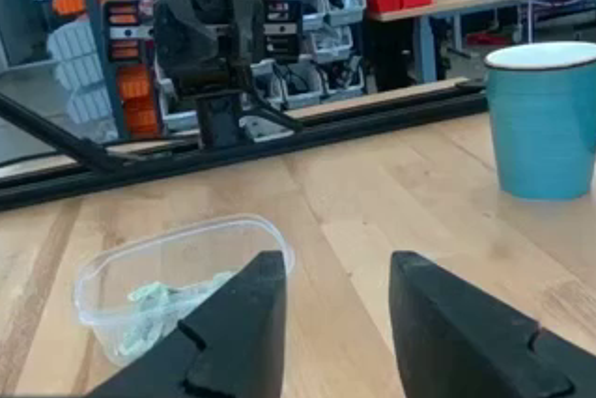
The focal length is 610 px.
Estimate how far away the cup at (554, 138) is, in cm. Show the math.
Real span ≈ 12.9 cm
Endpoints: (550, 44), (557, 199)
Span in pixels = √((557 − 550)² + (199 − 44)²) = 155 px
Distance = focal length × real span / span in pixels = 610 × 12.9 / 155 = 50.8 cm
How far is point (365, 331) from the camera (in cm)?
38.5
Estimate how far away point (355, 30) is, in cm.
225.9
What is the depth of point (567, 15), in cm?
386.8
